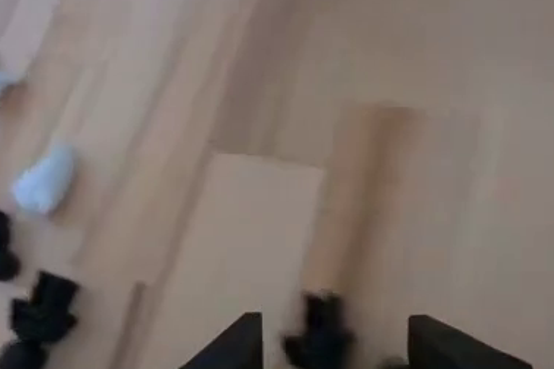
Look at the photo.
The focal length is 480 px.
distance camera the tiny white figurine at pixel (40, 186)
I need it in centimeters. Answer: 16.4 cm
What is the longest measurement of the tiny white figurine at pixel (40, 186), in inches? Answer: 1.0 in
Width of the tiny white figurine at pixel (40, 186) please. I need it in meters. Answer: 0.014 m
